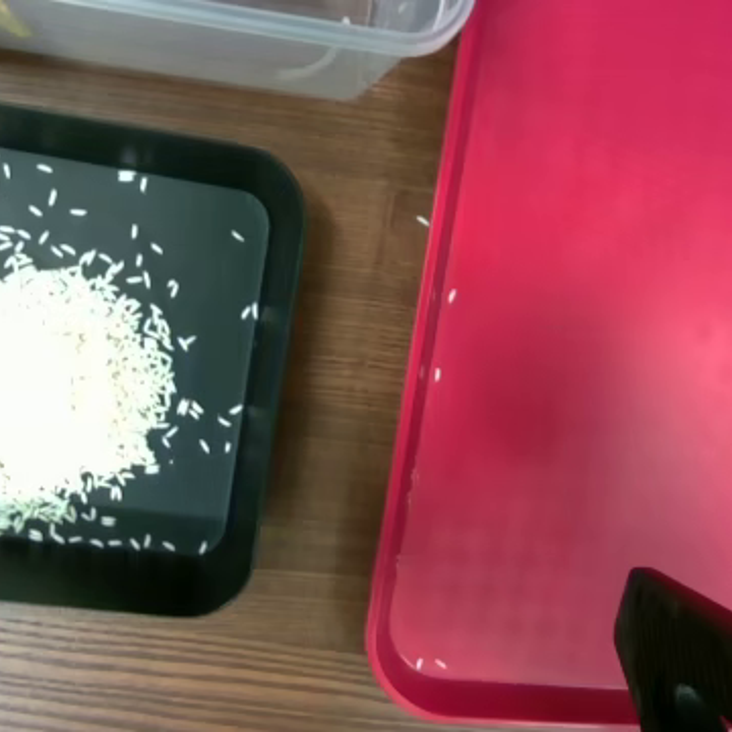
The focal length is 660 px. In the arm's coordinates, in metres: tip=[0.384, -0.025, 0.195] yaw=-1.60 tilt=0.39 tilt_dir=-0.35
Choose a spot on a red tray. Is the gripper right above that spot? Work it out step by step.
Red tray: at (680, 393)
Where the gripper would land: (242, 402)
Offset right in the picture ≈ 0.216 m
Offset up in the picture ≈ 0.003 m
Picture right, in the arm's axes = (cos(yaw), sin(yaw)) = (cos(-1.60), sin(-1.60)) = (-0.029, -1.000)
Picture up, in the arm's axes = (-sin(yaw), cos(yaw)) = (1.000, -0.029)
Move = offset right * picture right + offset up * picture up = 0.216 * (-0.029, -1.000) + 0.003 * (1.000, -0.029) = (-0.003, -0.216) m
Goal = tip + move = (0.384, -0.025) + (-0.003, -0.216) = (0.381, -0.241) m
Length of the move = sqrt((-0.003)^2 + (-0.216)^2) = 0.216 m
Lined up (within 0.02 m)? 0.216 >= 0.02, so no
